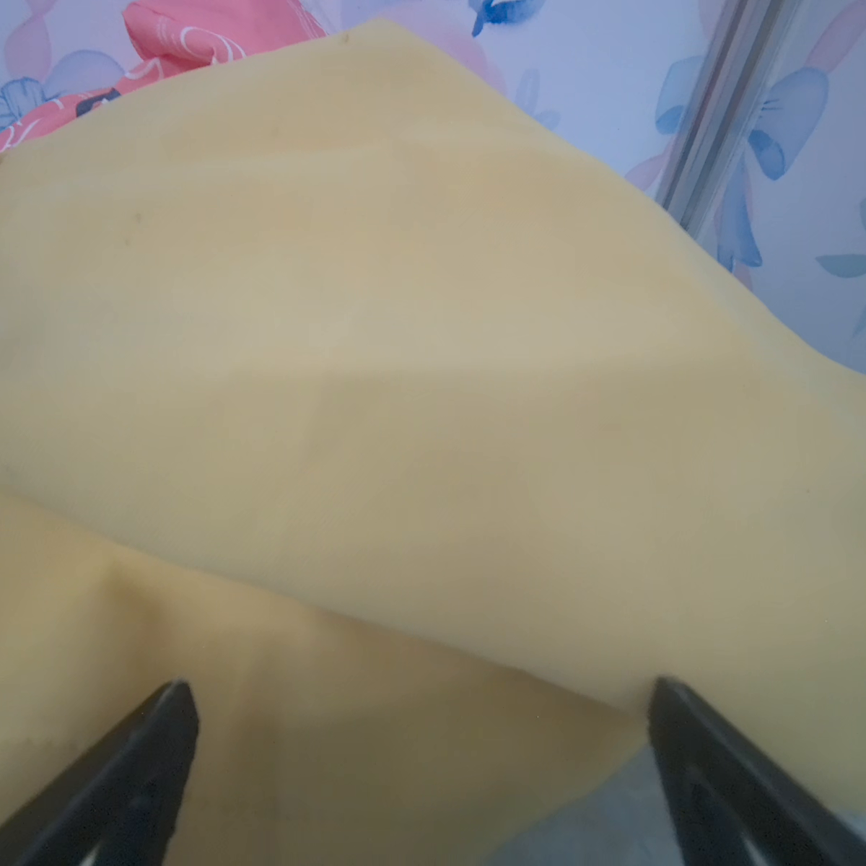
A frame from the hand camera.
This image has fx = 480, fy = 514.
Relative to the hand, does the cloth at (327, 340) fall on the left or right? left
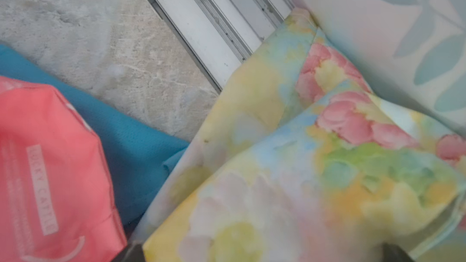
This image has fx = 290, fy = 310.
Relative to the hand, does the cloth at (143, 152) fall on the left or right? left
